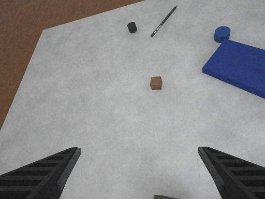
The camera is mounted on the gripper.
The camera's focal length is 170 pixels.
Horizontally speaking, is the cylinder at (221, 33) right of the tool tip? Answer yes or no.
yes
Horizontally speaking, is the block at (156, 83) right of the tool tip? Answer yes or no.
yes
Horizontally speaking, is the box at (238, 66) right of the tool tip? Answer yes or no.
yes
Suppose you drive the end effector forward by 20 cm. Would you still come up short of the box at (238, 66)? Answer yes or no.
yes
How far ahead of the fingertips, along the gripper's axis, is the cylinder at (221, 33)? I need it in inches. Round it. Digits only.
15
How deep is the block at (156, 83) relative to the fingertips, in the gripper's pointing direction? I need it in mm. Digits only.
319
